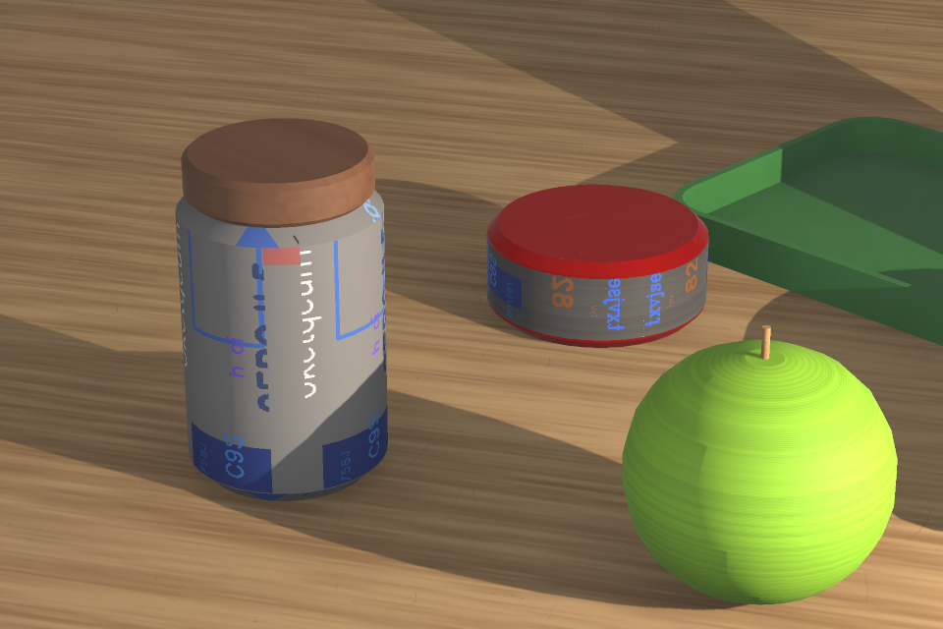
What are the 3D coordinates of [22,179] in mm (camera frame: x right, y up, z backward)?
(-197, 59, -1084)

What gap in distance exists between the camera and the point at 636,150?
1115 mm

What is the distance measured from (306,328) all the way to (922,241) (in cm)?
32.6

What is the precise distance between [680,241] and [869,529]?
0.720 ft

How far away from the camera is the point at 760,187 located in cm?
106.3

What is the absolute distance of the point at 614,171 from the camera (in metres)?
1.092

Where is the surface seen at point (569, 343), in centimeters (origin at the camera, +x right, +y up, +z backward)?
(3.7, -1.1, -92.9)

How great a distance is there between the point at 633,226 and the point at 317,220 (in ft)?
0.649

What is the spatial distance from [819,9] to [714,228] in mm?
341

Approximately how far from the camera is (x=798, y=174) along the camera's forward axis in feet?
3.545

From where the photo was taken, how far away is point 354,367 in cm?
80.8

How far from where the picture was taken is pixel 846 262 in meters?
0.956

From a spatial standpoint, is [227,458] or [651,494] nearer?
[651,494]

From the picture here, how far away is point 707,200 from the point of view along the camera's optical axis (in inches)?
40.86

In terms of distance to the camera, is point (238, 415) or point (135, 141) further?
point (135, 141)

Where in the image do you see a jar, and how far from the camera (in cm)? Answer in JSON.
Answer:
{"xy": [283, 308], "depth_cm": 78.7}

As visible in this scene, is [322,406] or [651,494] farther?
[322,406]

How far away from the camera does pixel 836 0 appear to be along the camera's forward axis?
1.314 m
